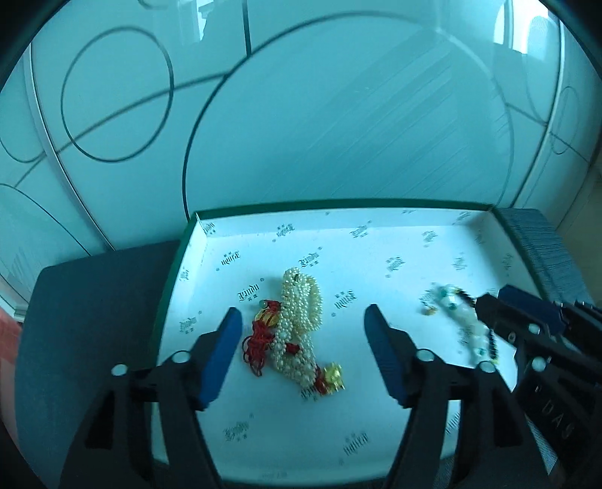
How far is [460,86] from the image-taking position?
154 millimetres

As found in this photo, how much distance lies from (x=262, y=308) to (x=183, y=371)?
10.5cm

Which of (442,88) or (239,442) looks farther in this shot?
(442,88)

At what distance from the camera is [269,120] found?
0.593 feet

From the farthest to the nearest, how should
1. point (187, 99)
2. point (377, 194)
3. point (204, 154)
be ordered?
point (377, 194) > point (204, 154) > point (187, 99)

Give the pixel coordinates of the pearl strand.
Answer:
[298, 331]

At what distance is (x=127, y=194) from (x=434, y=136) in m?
0.358

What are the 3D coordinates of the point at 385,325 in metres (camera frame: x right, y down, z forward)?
(0.036, 0.032, 0.095)

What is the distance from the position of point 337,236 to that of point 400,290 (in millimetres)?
77

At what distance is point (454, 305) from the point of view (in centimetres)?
15.8

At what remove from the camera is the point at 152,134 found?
16.4cm

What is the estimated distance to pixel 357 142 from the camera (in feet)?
0.683

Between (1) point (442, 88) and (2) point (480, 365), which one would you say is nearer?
(2) point (480, 365)

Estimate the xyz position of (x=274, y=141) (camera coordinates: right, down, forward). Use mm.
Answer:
(-28, -105, 199)

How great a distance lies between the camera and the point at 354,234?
21.6 centimetres

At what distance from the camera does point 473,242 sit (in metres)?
0.207

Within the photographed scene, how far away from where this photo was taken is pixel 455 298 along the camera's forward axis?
162 millimetres

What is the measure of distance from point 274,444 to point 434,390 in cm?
11.1
